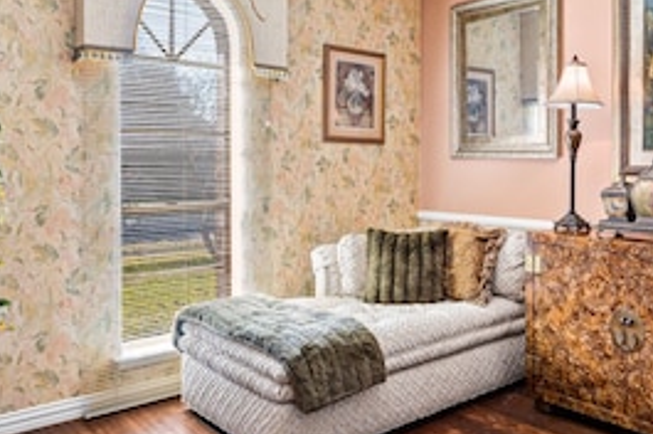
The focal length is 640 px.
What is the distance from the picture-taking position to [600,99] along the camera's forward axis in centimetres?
326

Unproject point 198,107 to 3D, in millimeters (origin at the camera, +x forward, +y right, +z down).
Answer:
(3756, -704, -645)

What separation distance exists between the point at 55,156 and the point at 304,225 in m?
1.48

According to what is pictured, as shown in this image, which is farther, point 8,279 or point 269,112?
point 269,112

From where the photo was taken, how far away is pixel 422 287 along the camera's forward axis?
358cm

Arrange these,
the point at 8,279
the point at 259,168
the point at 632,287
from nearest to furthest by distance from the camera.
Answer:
the point at 632,287 → the point at 8,279 → the point at 259,168

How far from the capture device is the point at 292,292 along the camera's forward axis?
4104mm

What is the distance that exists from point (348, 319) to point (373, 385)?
1.03 ft

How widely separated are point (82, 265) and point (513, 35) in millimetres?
2804

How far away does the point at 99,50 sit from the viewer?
3.28m

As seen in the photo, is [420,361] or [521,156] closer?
[420,361]

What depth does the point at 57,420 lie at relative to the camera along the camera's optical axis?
134 inches

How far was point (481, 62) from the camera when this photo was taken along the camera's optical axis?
162 inches

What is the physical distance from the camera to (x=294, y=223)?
410 centimetres

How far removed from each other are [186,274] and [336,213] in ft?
3.39

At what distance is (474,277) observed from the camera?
142 inches

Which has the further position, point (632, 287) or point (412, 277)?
point (412, 277)

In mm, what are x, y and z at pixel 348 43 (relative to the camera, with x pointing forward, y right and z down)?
(4230, 172, -1180)

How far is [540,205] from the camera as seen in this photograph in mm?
3836

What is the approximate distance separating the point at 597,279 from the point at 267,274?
194cm

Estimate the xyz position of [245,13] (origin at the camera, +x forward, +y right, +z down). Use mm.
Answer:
(3680, -444, -1181)

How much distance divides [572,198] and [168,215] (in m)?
2.22

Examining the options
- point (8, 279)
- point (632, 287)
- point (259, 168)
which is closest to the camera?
point (632, 287)
